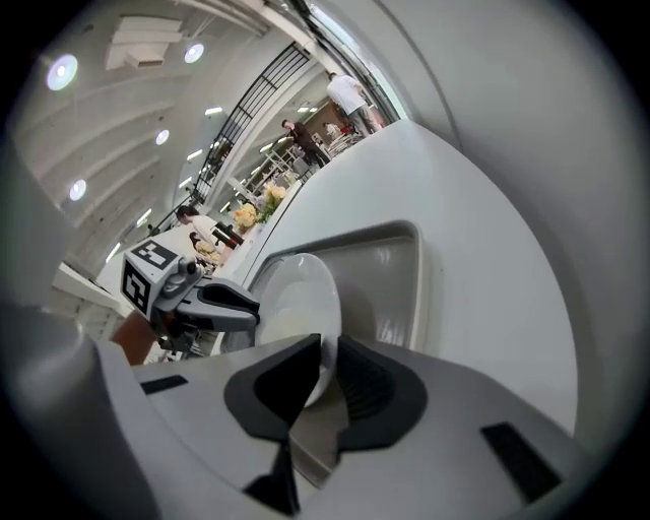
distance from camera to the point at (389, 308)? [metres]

Approximately 0.113 m

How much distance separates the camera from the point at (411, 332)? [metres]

Approximately 0.084 m

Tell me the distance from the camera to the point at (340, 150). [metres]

Approximately 3.135 m

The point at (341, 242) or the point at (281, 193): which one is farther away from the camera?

The point at (281, 193)

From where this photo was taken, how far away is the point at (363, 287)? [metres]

Approximately 0.142 m

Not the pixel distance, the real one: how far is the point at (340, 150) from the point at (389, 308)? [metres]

Approximately 3.995 m

